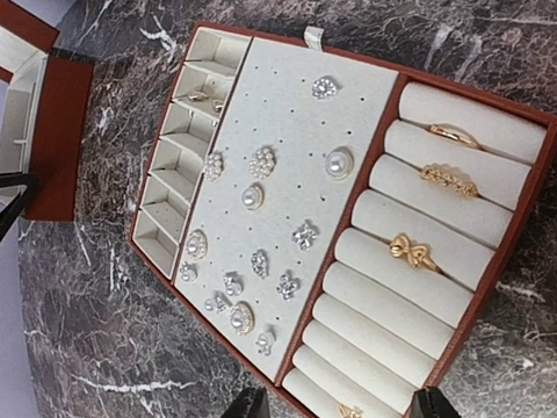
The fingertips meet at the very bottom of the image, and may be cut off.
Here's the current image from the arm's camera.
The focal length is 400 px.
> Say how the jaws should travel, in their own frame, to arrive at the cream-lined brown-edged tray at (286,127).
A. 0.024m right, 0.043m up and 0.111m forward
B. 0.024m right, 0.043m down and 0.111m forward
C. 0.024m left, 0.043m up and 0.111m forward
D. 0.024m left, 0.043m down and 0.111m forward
C
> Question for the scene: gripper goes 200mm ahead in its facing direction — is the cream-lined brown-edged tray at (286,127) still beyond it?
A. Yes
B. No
B
